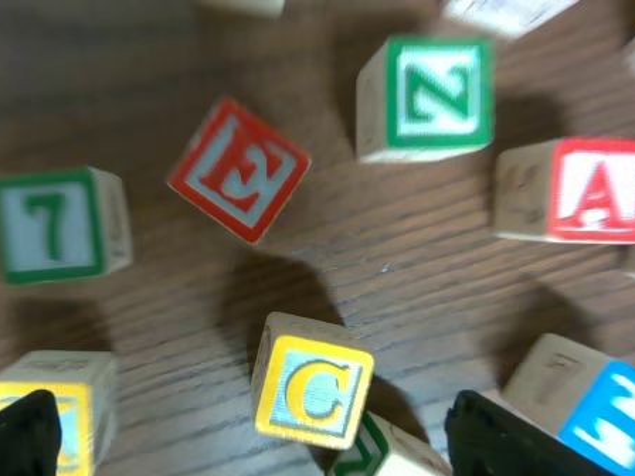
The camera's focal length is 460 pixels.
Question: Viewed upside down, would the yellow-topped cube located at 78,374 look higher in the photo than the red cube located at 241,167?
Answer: Yes

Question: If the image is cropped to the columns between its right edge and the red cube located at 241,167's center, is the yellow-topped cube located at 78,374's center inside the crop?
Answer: No

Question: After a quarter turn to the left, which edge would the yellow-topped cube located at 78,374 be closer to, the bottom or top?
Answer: Bottom

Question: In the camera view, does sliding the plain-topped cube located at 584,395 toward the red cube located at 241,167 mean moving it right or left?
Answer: Left

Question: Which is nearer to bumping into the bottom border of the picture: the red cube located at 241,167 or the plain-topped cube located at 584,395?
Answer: The plain-topped cube

